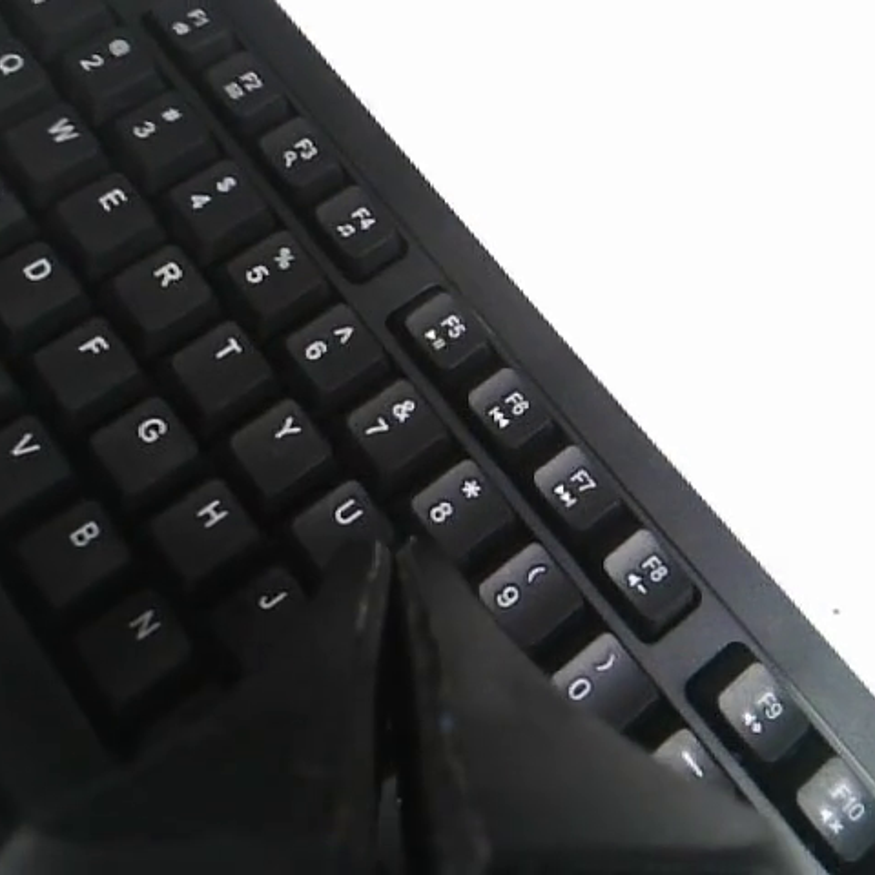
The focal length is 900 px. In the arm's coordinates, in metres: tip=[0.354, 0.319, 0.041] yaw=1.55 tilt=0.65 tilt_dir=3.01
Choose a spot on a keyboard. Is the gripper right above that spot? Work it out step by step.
Keyboard: pixel (152, 338)
Where the gripper would land: (368, 657)
Gap right in the image: about -0.040 m
Gap up in the image: about 0.055 m
Image right, in the arm's axes = (cos(yaw), sin(yaw)) = (cos(1.55), sin(1.55)) = (0.021, 1.000)
Image up, in the arm's axes = (-sin(yaw), cos(yaw)) = (-1.000, 0.021)
Move = gap right * image right + gap up * image up = -0.040 * (0.021, 1.000) + 0.055 * (-1.000, 0.021) = (-0.056, -0.039) m
Target = tip + move = (0.354, 0.319) + (-0.056, -0.039) = (0.298, 0.280) m
Length of the move = sqrt((-0.056)^2 + (-0.039)^2) = 0.068 m
Lined up (within 0.02 m)? 0.068 >= 0.02, so no
